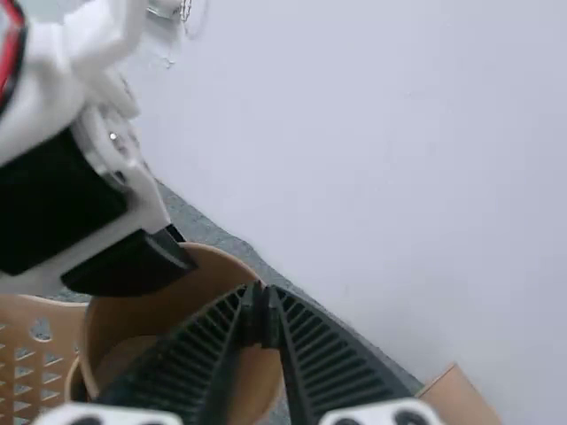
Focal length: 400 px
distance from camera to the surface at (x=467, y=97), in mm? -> 429 millimeters from the camera.
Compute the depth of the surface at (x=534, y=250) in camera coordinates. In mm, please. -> 430 millimeters from the camera.
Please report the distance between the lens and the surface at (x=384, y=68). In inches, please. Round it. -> I'd estimate 18 inches.
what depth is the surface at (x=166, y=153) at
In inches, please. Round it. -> Depth: 28 inches.
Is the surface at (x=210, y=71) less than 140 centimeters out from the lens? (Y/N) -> Y
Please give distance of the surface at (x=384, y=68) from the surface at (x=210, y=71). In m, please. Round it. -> My estimate is 0.27 meters.
